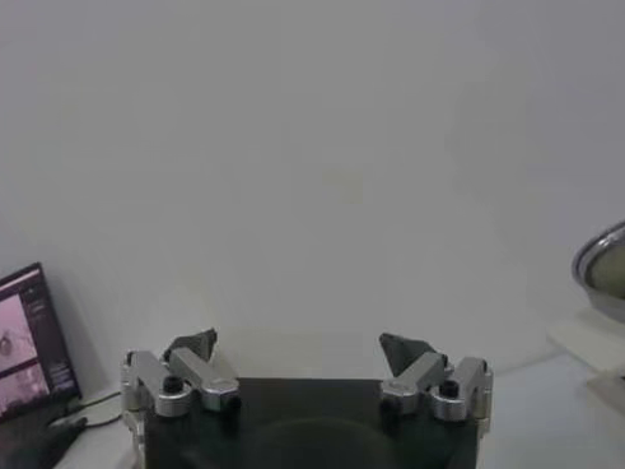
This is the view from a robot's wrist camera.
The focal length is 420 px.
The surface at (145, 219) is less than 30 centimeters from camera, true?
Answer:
No.
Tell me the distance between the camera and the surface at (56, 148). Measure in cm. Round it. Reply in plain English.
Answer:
Somewhere near 69 centimeters.
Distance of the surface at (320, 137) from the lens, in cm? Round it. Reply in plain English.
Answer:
The depth is 64 centimeters.
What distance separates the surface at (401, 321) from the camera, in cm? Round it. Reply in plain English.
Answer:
About 67 centimeters.
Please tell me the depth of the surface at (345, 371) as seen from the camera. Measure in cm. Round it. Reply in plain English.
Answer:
Somewhere near 69 centimeters.
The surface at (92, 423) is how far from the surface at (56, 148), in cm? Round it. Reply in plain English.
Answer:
About 45 centimeters apart.
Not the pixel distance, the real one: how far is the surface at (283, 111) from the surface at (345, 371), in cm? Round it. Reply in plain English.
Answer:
It's about 43 centimeters.
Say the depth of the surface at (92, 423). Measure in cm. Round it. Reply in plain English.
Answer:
It's roughly 55 centimeters from the lens.
